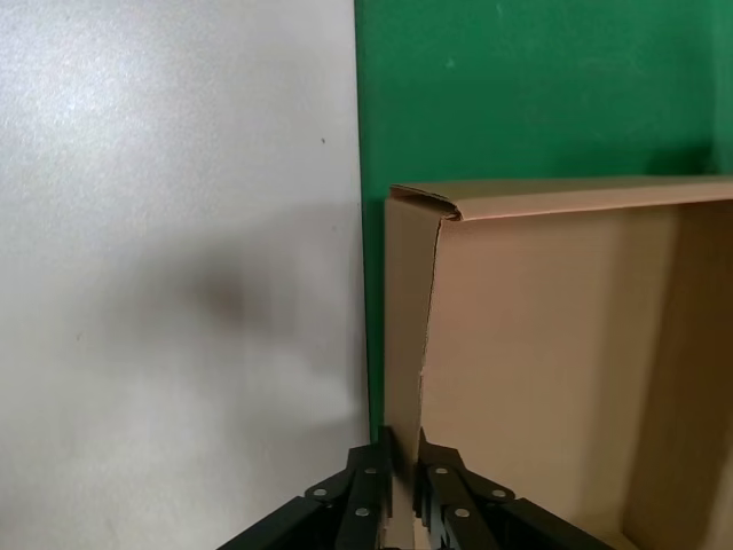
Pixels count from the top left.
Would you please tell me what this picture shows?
A black two-fingered gripper is positioned around the wall of an open, empty-looking cardboard box, with a shiny grey surface on the left and a green surface behind the box.

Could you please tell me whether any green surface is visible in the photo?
Yes, a green surface is visible.

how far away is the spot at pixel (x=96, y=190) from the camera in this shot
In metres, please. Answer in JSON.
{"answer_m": 0.176}

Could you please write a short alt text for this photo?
A black gripper holds the side of an open brown cardboard box.

